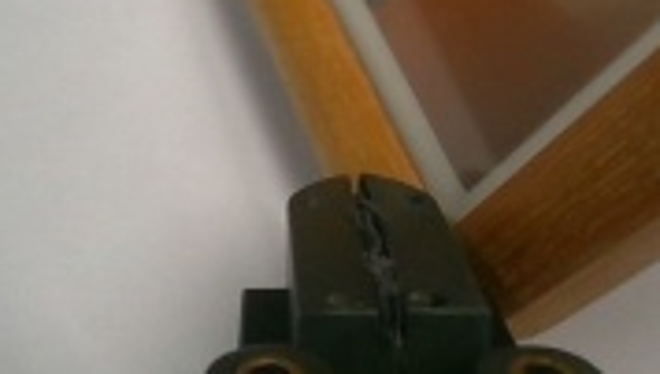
From the camera's point of view, is the surface at <76, 90> or the surface at <317, 105> farther away?
The surface at <76, 90>.
Can you tell how far the surface at <624, 31> is from the camera?
Roughly 7.8 cm.
How far off is the surface at <613, 272> from whoever took this picture?
Roughly 7.8 cm.
Camera distance of the surface at <287, 124>?
Roughly 13.6 cm.
Range to the surface at <476, 83>?
Roughly 9.3 cm.
Estimate the distance between the camera and the surface at <509, 94>.
Roughly 8.9 cm.
